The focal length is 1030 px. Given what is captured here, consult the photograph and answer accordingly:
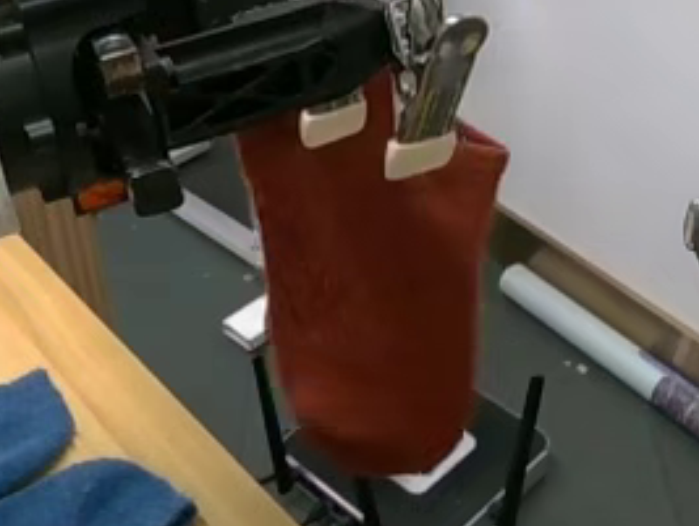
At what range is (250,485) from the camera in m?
0.44

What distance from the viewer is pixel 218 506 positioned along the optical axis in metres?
0.43

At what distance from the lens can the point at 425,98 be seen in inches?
10.19

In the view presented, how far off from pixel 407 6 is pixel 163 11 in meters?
0.06

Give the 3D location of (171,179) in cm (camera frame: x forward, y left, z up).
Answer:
(23.8, 4.2, 2.0)

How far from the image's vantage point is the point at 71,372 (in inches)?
19.35

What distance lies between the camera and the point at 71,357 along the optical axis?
0.50 metres

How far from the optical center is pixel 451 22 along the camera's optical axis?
251 mm

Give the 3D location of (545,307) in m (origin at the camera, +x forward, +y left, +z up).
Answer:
(1.355, -0.249, -0.054)

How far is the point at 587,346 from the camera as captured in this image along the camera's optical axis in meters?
1.31

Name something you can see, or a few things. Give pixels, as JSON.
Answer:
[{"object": "rust-red sock", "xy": [373, 297]}]

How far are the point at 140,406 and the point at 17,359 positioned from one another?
0.247 ft

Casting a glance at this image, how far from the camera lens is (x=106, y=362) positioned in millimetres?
495
